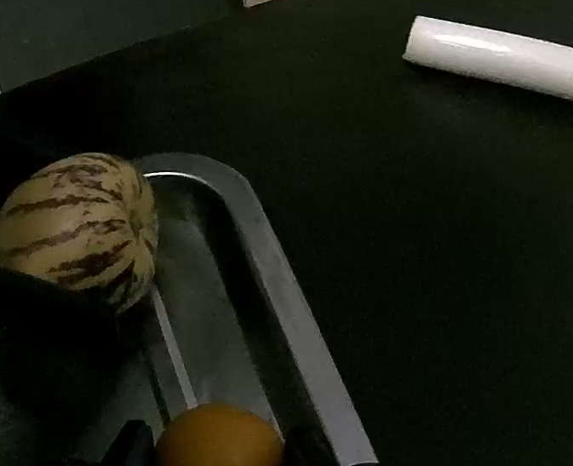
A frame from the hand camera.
The surface at 39,427 lies at roughly 7.6 inches from the camera.
The surface at 436,452 lies at roughly 7.2 inches from the camera.
The surface at 513,106 lies at roughly 10.4 inches from the camera.
The surface at 249,198 lies at roughly 8.7 inches from the camera.
The surface at 567,334 lies at roughly 8.0 inches from the camera.
The surface at 552,15 lies at roughly 11.9 inches from the camera.
The surface at 75,215 appears at a camera distance of 6.9 inches.
